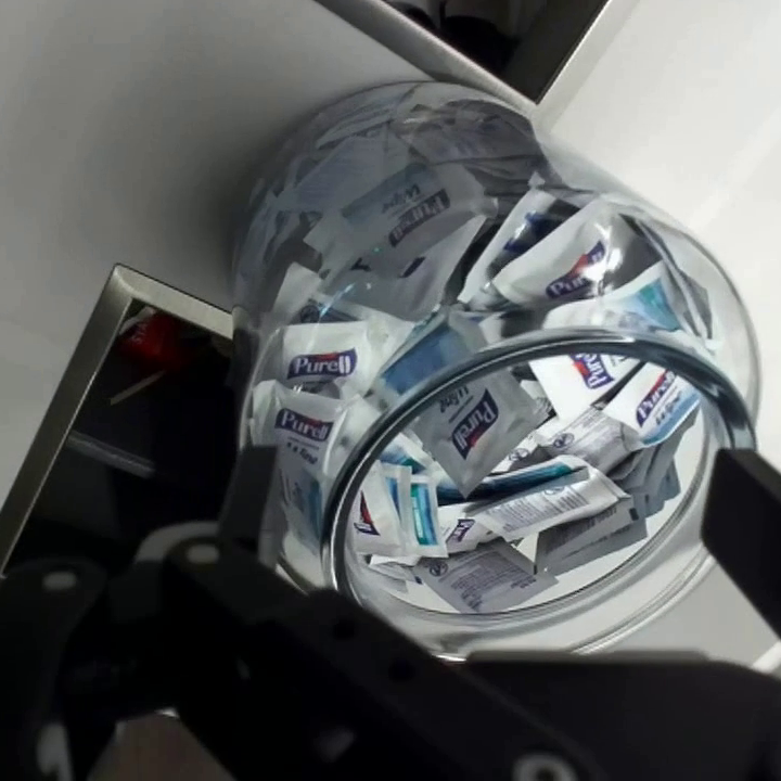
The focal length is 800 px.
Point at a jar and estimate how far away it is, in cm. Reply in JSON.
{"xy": [497, 340], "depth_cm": 24.8}
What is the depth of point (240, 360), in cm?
35.5
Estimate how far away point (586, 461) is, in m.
0.345
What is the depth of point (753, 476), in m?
0.142
